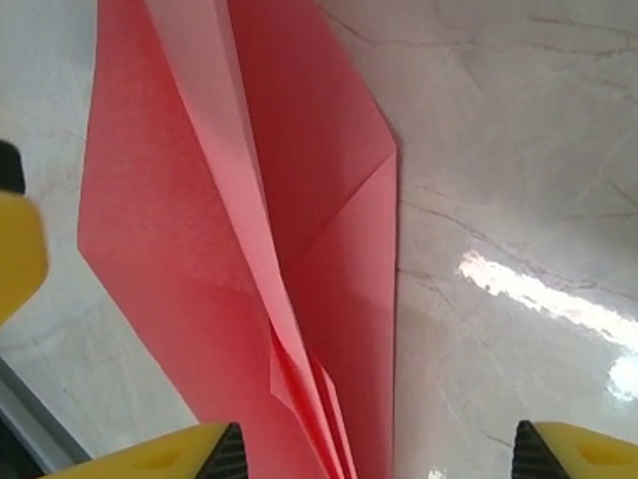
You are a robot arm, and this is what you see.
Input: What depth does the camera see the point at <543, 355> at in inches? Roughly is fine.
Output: approximately 5 inches
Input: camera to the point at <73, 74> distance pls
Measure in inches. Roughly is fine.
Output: approximately 9 inches
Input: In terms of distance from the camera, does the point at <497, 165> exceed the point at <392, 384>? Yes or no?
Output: no
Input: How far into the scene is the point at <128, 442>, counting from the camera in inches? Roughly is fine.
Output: approximately 11 inches
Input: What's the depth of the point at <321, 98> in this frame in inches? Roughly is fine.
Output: approximately 6 inches
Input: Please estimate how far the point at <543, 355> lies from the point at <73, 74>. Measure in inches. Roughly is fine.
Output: approximately 7 inches
